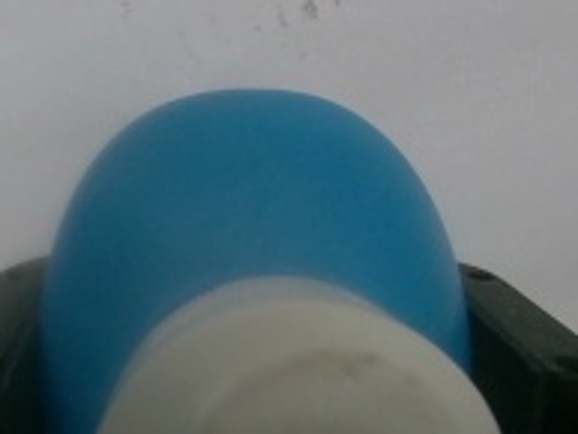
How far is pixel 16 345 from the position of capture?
0.074 meters

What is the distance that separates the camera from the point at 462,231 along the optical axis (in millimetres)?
311

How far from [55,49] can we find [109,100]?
2.5cm

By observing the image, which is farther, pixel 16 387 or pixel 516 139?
pixel 516 139

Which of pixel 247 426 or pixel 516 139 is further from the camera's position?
pixel 516 139

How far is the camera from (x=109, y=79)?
0.714 ft

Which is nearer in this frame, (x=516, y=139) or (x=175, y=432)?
(x=175, y=432)

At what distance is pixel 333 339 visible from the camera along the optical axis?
2.43 inches

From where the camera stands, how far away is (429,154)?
0.305 metres

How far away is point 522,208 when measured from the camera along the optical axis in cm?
31.5

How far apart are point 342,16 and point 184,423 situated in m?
0.212

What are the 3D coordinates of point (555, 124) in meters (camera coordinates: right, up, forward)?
(0.116, 0.040, 0.316)

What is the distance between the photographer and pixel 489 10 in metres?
0.308

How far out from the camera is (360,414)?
60 millimetres

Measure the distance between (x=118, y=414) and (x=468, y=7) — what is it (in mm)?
283

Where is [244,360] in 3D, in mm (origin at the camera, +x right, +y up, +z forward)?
(-4, -13, 60)

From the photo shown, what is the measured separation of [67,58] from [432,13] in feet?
0.542

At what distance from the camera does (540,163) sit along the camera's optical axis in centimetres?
31.6

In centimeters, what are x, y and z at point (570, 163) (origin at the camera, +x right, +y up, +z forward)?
(12.4, 2.3, 31.9)

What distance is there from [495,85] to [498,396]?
24.4cm

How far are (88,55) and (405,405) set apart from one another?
0.615 feet
